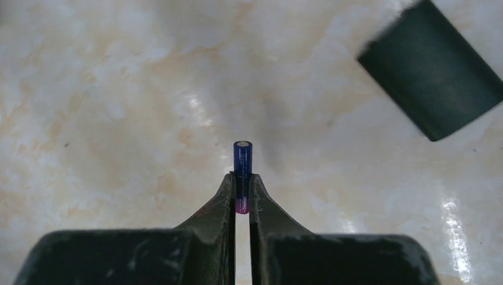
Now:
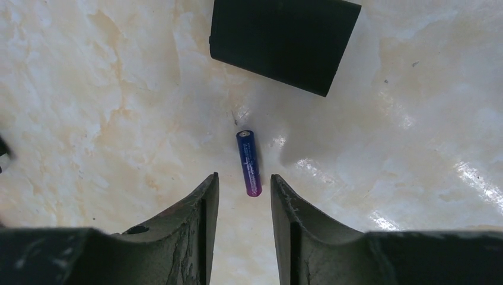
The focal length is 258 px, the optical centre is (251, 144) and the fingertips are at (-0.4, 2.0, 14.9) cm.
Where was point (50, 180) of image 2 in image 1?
[33, 77]
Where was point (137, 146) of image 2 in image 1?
[199, 95]
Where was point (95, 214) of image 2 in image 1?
[74, 140]
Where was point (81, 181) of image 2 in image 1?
[85, 97]
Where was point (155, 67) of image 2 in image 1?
[290, 32]
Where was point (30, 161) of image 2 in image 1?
[17, 41]
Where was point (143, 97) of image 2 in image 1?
[251, 52]
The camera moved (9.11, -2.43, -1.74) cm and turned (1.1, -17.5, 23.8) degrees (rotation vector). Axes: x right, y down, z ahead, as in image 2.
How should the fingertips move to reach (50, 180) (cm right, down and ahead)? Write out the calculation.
In image 1: (33, 77)
Lens distortion: small
Corrected for the turn = (33, 77) rotated by (-1.1, 17.5, -23.8) degrees = (136, 156)
Parallax in x = 136 - 50 = 86 px
Pixels from centre = 136 - 251 = -115 px
Depth = (focal length * move right - pixels from centre * move ahead) / parallax = (258 * 9.11 - (-115) * (-1.74)) / 86 = (2350.38 - 200.1) / 86 = 2150.28 / 86 = 25.0 cm
Right of the camera ≈ -19.8 cm
Down from the camera ≈ 3.6 cm
From the fingertips = (right, down, depth) - fingertips = (-19.8, 3.6, 25.0) - (-0.4, 2.0, 14.9) = (-19.4, 1.6, 10.1) cm
Would the fingertips close on that exact spot? no
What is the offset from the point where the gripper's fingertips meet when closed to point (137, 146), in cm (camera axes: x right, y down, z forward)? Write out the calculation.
In image 1: (199, 95)
Lens distortion: small
Corrected for the turn = (199, 95) rotated by (-1.1, 17.5, -23.8) degrees = (262, 110)
Parallax in x = 262 - 137 = 125 px
Pixels from centre = 262 - 251 = 11 px
Depth = (focal length * move right - pixels from centre * move ahead) / parallax = (258 * 9.11 - 11 * (-1.74)) / 125 = (2350.38 - (-19.14)) / 125 = 2369.52 / 125 = 19.0 cm
Right of the camera = (x - centre x) * depth / focal length = (137 - 251) * 19.0 / 258 = -8.4 cm
Down from the camera = (y - centre y) * depth / focal length = (146 - 144) * 19.0 / 258 = 0.1 cm
From the fingertips = (right, down, depth) - fingertips = (-8.4, 0.1, 19.0) - (-0.4, 2.0, 14.9) = (-8.0, -1.9, 4.1) cm
Would the fingertips close on that exact spot? no
